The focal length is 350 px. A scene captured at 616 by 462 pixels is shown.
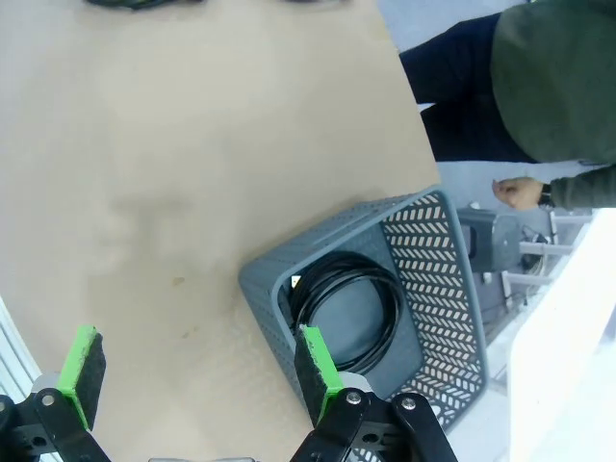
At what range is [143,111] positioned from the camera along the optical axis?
1.160 feet

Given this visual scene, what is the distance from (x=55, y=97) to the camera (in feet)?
0.973

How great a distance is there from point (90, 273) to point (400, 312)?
0.366 meters

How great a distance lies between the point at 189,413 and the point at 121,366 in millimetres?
96

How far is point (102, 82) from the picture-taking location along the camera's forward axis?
324 mm

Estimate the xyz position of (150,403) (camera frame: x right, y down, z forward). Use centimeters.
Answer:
(-18.1, 19.2, 36.1)

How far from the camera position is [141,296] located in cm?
36.0

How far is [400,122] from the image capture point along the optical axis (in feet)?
1.213

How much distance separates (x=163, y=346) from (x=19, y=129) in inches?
11.66

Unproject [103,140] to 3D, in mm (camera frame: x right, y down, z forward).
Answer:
(-220, -113, 335)

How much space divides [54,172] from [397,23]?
1.397m

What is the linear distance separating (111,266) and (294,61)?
0.311 meters

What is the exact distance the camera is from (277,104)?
1.208ft

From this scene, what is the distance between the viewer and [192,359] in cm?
36.4

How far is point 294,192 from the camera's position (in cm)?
36.8

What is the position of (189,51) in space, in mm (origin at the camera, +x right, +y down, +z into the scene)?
(-135, -227, 362)

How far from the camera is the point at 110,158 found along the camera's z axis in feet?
1.121

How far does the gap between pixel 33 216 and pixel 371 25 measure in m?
0.449
